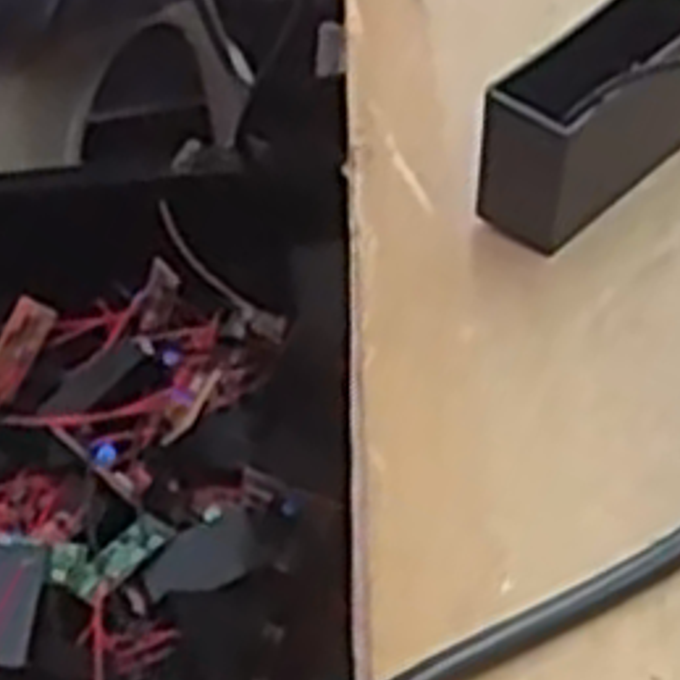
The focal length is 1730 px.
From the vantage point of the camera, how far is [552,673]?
0.775ft

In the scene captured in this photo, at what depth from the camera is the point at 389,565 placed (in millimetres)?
252

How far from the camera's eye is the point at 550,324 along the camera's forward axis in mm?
295

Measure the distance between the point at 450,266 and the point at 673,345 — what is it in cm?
4.5

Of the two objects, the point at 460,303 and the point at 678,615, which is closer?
the point at 678,615

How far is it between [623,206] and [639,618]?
4.02 inches

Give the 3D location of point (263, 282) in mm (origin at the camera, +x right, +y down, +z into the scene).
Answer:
(-35, -27, 821)

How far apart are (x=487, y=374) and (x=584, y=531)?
40mm

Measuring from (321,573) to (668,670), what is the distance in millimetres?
467

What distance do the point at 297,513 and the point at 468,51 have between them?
0.35 meters

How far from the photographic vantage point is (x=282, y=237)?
0.83 m

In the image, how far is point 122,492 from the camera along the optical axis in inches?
27.48

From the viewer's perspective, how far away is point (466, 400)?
0.28 metres

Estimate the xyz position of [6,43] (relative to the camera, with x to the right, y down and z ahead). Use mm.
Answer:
(-191, -170, 1025)

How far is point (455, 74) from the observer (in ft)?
1.18

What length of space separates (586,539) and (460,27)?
0.514 feet

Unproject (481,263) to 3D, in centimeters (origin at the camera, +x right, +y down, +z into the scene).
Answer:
(2.5, -1.4, 31.0)

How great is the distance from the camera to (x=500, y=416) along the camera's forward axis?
0.906 feet

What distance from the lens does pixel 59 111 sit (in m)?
1.15
